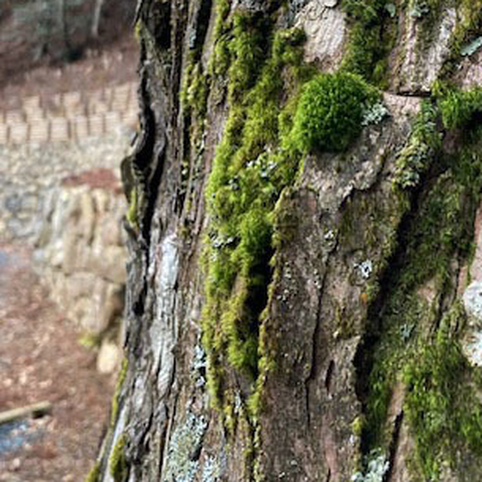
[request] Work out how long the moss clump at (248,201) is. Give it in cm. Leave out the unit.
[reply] 16.4
